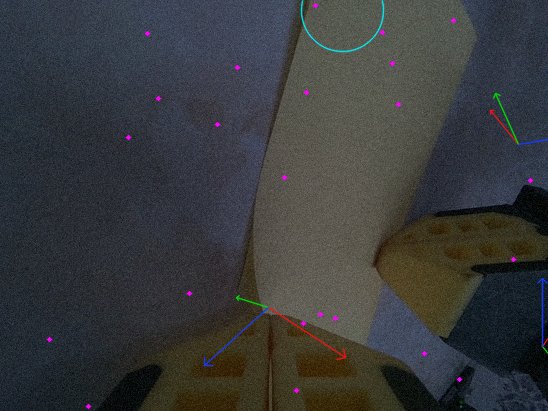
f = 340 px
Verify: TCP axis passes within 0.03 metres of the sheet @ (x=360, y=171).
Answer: nope
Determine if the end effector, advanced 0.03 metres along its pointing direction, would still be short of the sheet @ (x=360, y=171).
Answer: yep
